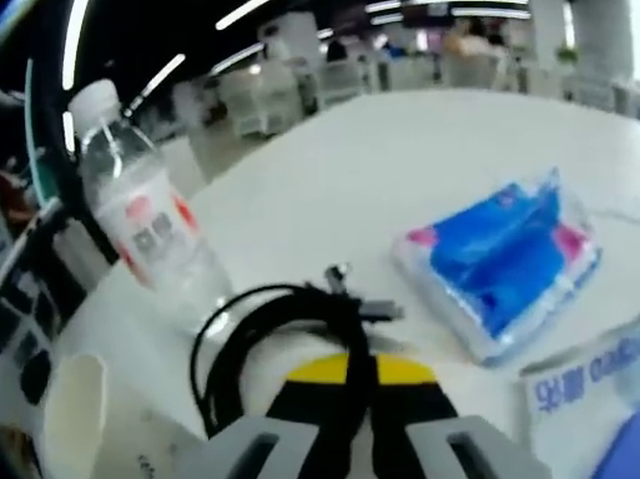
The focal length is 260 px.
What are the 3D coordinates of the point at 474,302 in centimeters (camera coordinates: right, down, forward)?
(7.2, 3.0, 10.7)

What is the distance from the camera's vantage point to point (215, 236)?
11.23 inches

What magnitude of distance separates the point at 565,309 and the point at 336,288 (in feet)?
0.462

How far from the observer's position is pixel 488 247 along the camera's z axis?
122mm

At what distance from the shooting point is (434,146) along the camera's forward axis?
31.3cm

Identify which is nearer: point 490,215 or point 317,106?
point 490,215

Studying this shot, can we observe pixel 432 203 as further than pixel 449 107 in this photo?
No

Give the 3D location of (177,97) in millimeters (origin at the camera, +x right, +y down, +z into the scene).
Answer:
(-2736, -2557, 3888)

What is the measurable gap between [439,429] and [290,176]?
0.338m

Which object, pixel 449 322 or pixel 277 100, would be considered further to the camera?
pixel 277 100

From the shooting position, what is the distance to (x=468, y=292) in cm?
11.3

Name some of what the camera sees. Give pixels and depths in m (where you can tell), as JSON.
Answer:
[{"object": "clear water bottle", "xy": [146, 226]}, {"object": "printed blue-and-white packet", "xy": [603, 397]}, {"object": "paper cup", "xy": [71, 418]}, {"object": "blue tissue pack", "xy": [507, 256], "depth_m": 0.122}, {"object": "coiled black cable", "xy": [275, 336]}]

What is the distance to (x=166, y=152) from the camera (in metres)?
1.477

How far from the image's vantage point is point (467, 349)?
0.369ft

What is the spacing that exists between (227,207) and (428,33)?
125.49 inches

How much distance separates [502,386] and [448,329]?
1.75 inches

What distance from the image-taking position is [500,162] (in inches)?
9.52

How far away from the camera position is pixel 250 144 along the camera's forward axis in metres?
3.014
